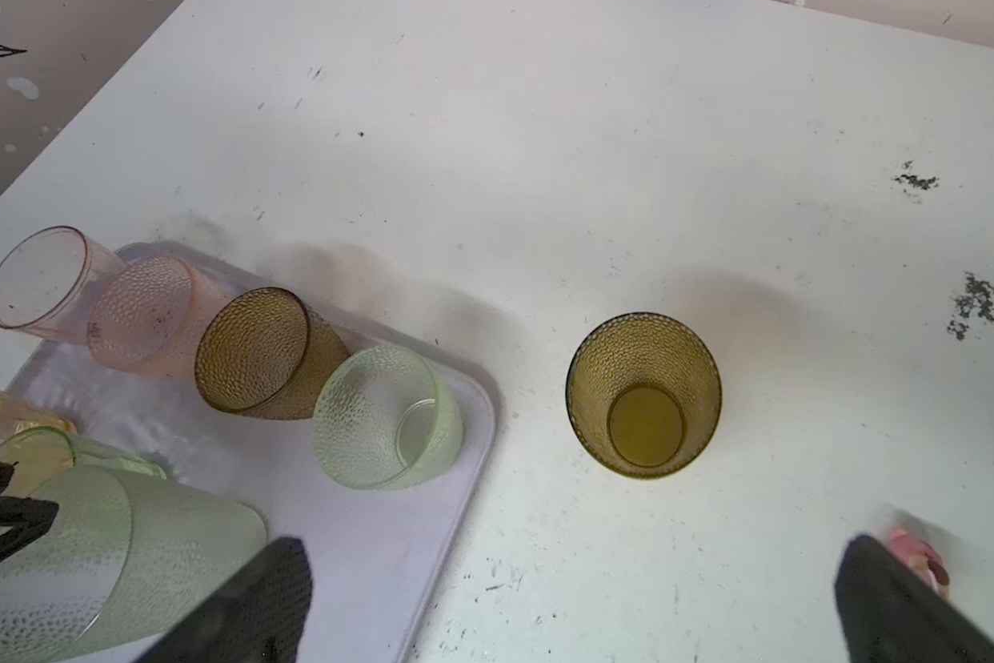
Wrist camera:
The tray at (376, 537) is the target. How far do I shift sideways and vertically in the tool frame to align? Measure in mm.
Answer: left by 124mm / down by 220mm
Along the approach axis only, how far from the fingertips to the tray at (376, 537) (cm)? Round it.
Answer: approx. 17cm
